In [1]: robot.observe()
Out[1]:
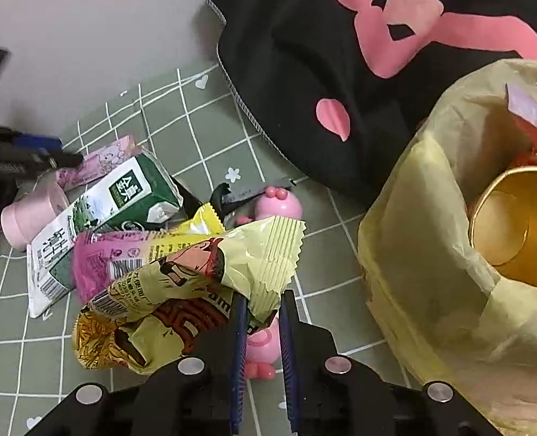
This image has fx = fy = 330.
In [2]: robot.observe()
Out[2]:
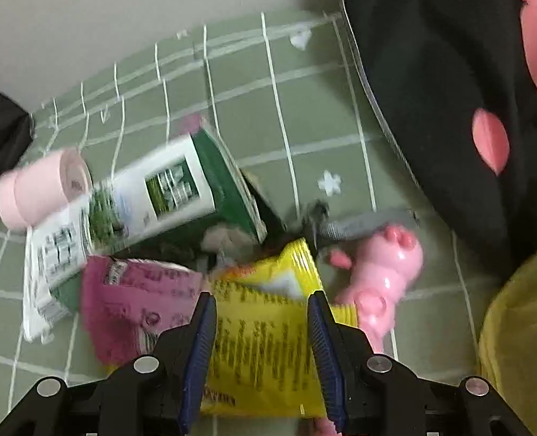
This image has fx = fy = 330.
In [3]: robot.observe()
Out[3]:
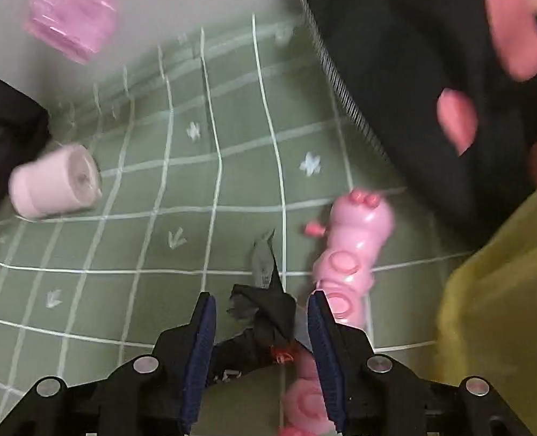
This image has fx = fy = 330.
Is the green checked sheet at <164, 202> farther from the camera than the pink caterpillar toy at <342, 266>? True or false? true
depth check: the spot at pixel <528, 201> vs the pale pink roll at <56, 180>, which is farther the pale pink roll at <56, 180>
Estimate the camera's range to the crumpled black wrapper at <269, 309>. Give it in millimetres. approx. 148 millimeters
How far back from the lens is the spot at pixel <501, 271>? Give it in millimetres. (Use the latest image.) approx. 121 millimeters
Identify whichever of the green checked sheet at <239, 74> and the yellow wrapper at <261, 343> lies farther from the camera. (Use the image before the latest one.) the green checked sheet
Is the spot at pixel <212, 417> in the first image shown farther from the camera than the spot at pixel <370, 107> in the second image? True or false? false
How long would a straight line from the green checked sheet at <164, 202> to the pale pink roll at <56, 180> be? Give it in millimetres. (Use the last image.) approx. 90 millimeters
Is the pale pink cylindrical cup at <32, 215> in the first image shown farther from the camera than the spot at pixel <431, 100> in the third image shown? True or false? true
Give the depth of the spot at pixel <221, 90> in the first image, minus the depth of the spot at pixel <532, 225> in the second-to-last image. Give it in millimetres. 137 millimeters
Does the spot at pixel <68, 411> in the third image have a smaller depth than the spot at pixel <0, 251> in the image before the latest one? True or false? true
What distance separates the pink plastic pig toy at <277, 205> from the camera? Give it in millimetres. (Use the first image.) approx. 247 millimeters
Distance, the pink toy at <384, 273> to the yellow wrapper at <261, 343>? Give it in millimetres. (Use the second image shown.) approx. 73 millimeters
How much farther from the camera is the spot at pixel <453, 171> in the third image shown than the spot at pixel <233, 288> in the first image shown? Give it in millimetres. 41 millimeters
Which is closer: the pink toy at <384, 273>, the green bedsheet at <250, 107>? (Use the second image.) the pink toy
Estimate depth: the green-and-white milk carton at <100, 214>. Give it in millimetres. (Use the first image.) approx. 239 millimeters
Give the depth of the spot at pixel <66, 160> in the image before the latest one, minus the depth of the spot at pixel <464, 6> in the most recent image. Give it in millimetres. 52 millimeters
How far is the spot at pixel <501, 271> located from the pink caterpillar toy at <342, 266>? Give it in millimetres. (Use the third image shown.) approx. 82 millimeters
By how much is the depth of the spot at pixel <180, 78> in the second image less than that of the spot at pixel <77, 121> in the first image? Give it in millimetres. 114 millimeters
